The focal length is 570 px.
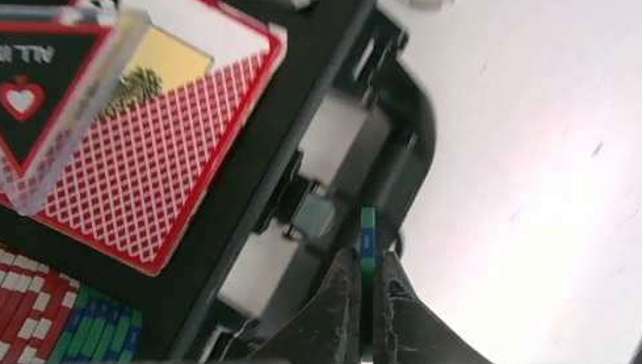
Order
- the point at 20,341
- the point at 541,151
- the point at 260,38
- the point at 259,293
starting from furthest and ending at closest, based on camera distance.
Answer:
the point at 541,151
the point at 259,293
the point at 260,38
the point at 20,341

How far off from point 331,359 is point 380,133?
0.554ft

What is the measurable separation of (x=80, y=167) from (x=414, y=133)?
12.6 centimetres

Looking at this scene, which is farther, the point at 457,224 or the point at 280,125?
the point at 457,224

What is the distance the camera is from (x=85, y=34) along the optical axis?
179 millimetres

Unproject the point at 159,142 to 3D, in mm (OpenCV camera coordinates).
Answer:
(-52, -13, 191)

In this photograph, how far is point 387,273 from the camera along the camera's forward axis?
0.394 ft

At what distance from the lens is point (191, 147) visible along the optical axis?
190 mm

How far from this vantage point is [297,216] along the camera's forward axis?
0.22 m

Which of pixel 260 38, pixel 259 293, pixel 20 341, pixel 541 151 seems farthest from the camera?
pixel 541 151

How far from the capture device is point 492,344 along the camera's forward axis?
0.836 feet

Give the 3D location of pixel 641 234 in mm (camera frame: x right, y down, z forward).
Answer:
(161, 26, 267)

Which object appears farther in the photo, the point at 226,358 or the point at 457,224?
the point at 457,224

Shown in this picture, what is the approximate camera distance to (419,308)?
0.328 ft

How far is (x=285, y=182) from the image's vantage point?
20.2 cm

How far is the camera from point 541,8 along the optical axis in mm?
271

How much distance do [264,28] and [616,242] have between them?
19.7cm

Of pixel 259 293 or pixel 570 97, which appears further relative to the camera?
pixel 570 97

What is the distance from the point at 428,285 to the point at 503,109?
0.09m

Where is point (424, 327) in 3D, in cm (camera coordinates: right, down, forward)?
(1.7, 2.4, 9.0)

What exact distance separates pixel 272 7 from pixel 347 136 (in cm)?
6.4

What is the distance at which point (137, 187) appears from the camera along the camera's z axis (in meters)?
0.19

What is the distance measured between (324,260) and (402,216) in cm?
3.9
